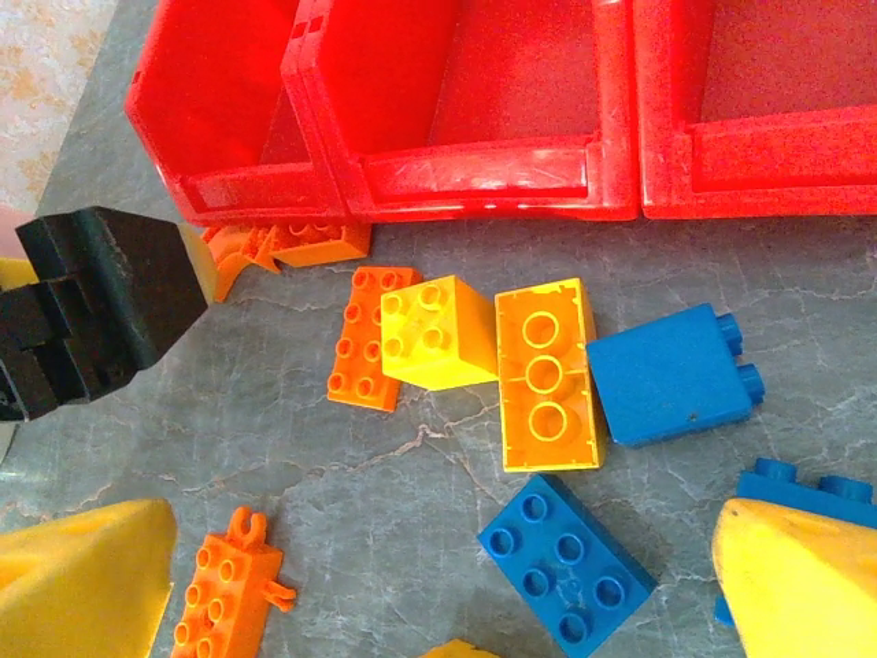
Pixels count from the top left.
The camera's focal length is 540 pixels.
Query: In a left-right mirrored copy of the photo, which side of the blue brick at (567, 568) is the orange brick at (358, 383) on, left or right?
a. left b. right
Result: b
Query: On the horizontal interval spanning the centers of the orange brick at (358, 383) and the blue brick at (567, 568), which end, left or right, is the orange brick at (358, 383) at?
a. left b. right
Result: a
